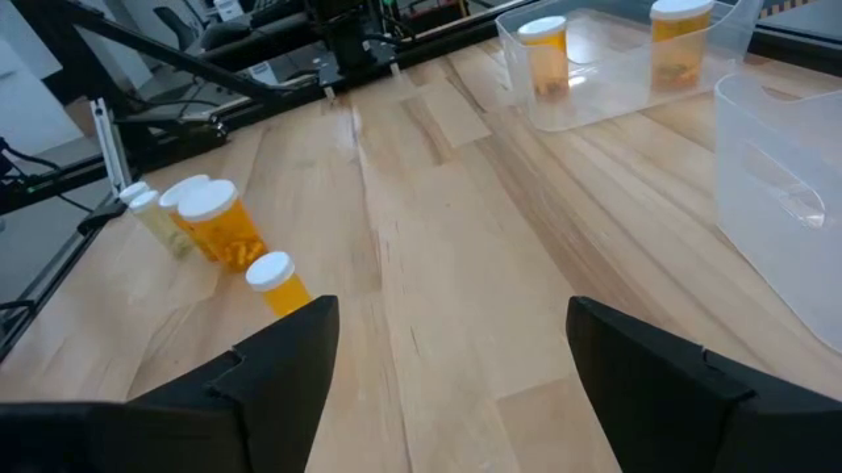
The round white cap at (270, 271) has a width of 3 centimetres.
